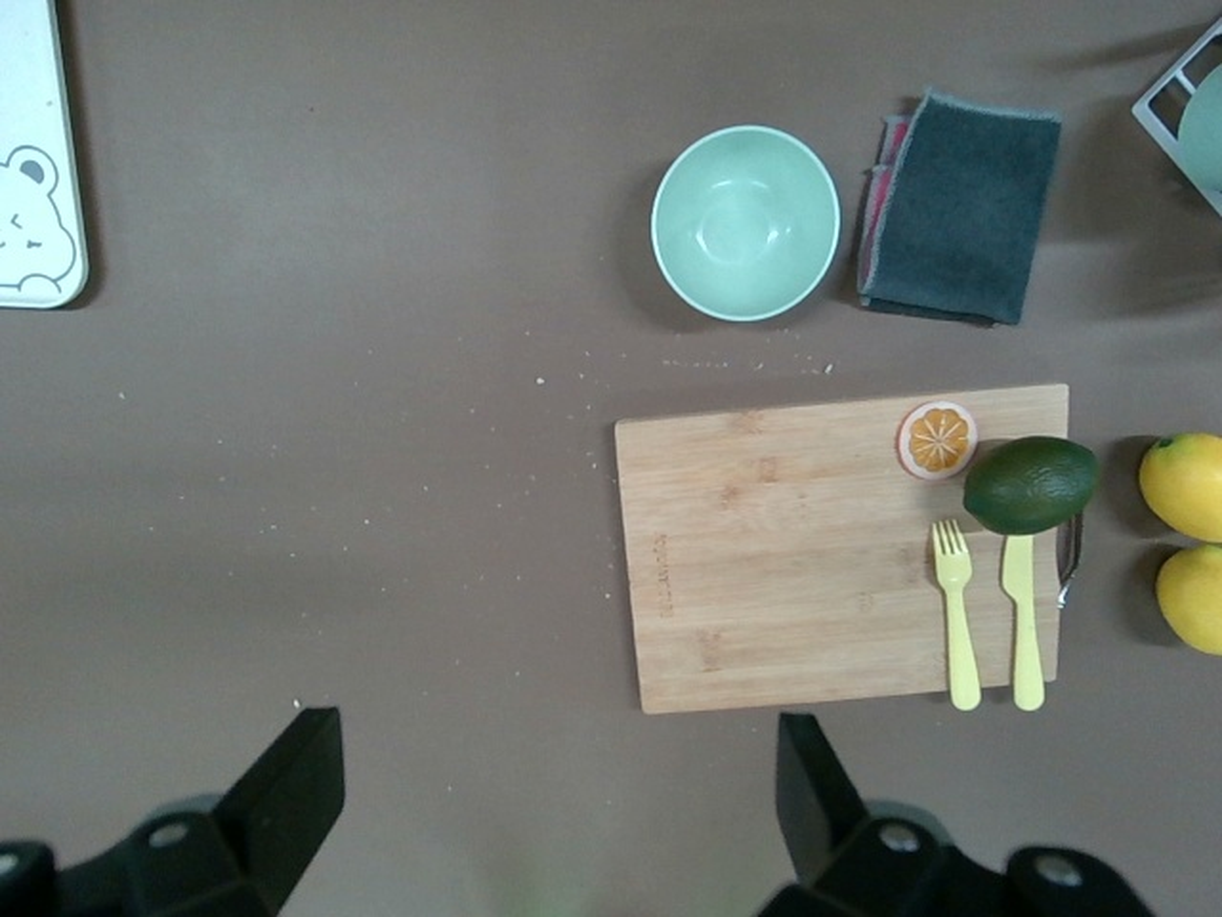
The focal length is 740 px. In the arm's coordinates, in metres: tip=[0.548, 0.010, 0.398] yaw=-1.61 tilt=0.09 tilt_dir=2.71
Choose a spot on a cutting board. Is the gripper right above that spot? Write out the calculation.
Cutting board: pixel (783, 583)
Going straight down, the gripper lands at: (613, 440)
Offset right in the picture ≈ 0.128 m
Offset up in the picture ≈ -0.110 m
Picture right, in the arm's axes = (cos(yaw), sin(yaw)) = (cos(-1.61), sin(-1.61)) = (-0.039, -0.999)
Picture up, in the arm's axes = (-sin(yaw), cos(yaw)) = (0.999, -0.039)
Move = offset right × picture right + offset up × picture up = 0.128 × (-0.039, -0.999) + (-0.110) × (0.999, -0.039) = (-0.115, -0.124) m
New position = tip + move = (0.548, 0.010) + (-0.115, -0.124) = (0.433, -0.114) m
Distance to move = √((-0.115)² + (-0.124)²) = 0.169 m
Lined up (within 0.02 m)? 0.169 ≥ 0.02, so no
